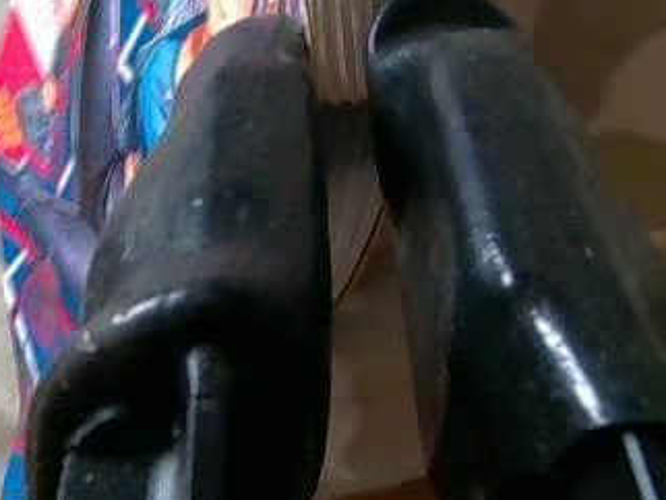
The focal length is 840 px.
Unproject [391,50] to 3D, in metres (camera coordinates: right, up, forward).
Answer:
(0.005, 0.018, 0.075)

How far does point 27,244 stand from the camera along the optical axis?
27.1cm

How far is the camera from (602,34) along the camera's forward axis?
0.522ft

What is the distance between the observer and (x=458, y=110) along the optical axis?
0.07m

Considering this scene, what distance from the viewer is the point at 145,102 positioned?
0.611ft

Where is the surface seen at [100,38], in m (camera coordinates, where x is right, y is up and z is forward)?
(-0.061, 0.055, 0.209)

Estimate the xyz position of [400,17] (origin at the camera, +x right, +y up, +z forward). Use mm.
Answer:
(6, 22, 77)

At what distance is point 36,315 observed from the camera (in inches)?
10.63

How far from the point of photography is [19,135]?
0.880 feet

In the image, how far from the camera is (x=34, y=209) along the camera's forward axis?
0.26 m

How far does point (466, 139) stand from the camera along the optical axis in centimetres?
6.6

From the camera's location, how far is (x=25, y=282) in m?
0.28
